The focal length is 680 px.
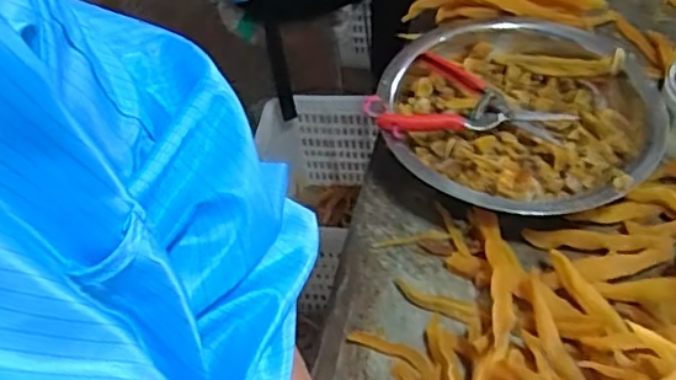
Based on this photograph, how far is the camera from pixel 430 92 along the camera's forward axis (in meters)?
0.723

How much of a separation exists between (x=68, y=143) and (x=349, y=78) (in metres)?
1.794

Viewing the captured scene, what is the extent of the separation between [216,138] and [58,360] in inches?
5.59

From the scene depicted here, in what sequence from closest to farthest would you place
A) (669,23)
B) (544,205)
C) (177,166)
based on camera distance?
(177,166) → (544,205) → (669,23)

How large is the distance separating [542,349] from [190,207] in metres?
0.341

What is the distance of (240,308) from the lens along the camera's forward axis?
0.333m

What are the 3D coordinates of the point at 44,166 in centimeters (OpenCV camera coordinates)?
(-9.0, -0.7, 21.2)

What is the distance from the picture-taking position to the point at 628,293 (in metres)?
0.603

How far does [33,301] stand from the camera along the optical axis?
0.666 ft

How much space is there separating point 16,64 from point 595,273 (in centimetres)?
54.0

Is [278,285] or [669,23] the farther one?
[669,23]

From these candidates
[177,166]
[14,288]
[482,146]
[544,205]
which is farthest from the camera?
[482,146]

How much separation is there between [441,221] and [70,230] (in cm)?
48.9

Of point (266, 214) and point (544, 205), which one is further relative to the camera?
point (544, 205)

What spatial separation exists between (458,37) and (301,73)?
131.6 cm

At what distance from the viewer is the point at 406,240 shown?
0.668 m

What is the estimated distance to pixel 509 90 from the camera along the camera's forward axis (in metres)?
0.760

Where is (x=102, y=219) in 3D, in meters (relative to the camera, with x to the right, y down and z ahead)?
(-0.079, 0.010, 0.232)

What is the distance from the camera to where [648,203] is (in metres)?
0.656

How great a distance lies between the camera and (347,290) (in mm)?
641

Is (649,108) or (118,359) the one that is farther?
(649,108)

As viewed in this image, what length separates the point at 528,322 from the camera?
1.987ft

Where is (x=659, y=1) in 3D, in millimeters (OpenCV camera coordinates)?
(422, -247, 873)
